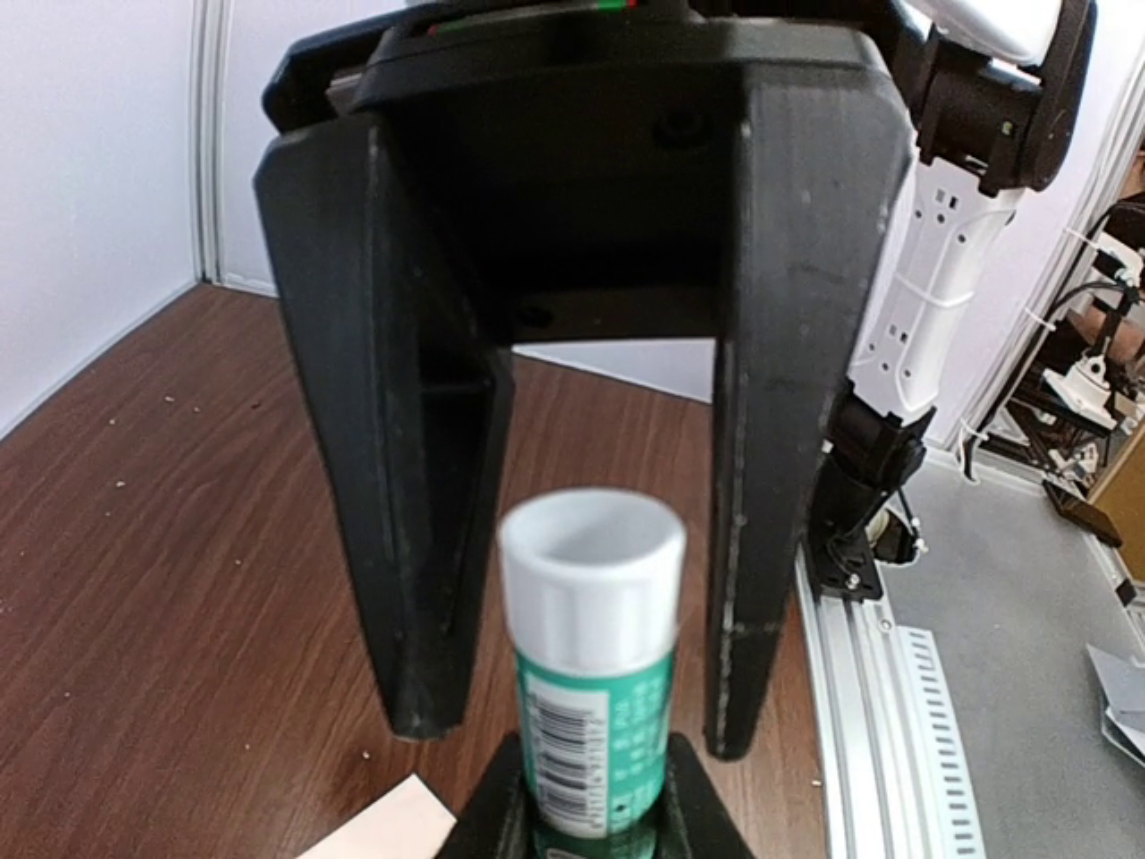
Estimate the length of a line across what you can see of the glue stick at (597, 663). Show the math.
Actual size ~ 1.6 cm
Opposite edges: (517, 663), (671, 663)
Apparent size = 671 - 517 = 154 px
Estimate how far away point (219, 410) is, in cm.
46.1
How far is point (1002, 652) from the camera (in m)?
0.436
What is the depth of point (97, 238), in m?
0.459
